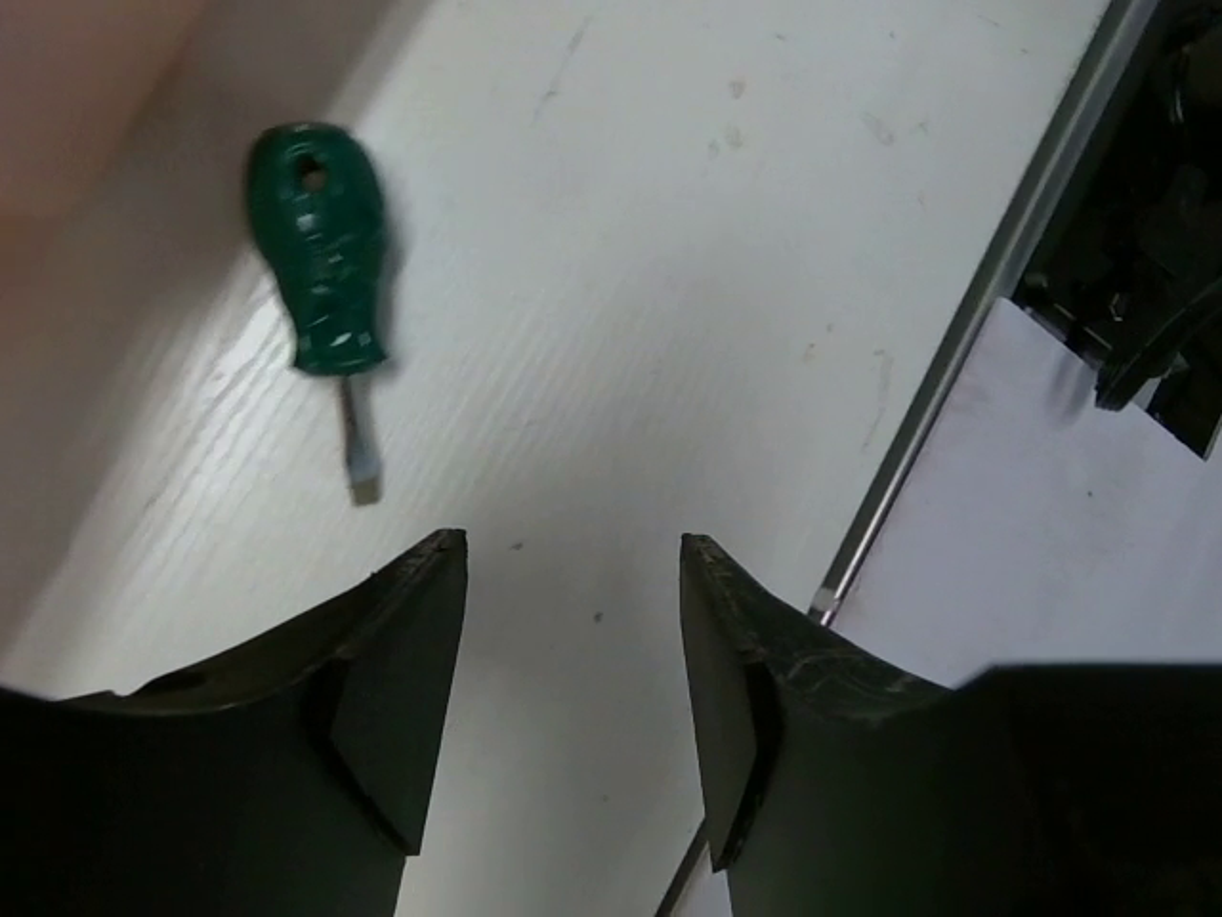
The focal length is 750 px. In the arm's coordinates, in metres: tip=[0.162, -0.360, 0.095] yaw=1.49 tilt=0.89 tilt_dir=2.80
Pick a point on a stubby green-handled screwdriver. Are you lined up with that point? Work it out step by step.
Stubby green-handled screwdriver: at (316, 209)
Spot straight below the gripper: (503, 513)
Offset right in the image ≈ -0.049 m
Offset up in the image ≈ 0.076 m
Image right, in the arm's axes = (cos(yaw), sin(yaw)) = (cos(1.49), sin(1.49)) = (0.081, 0.997)
Image up, in the arm's axes = (-sin(yaw), cos(yaw)) = (-0.997, 0.081)
Move = offset right * image right + offset up * image up = -0.049 * (0.081, 0.997) + 0.076 * (-0.997, 0.081) = (-0.080, -0.043) m
Goal = tip + move = (0.162, -0.360) + (-0.080, -0.043) = (0.082, -0.403) m
Distance to move = sqrt((-0.080)^2 + (-0.043)^2) = 0.091 m
Lined up (within 0.02 m)? 0.091 >= 0.02, so no
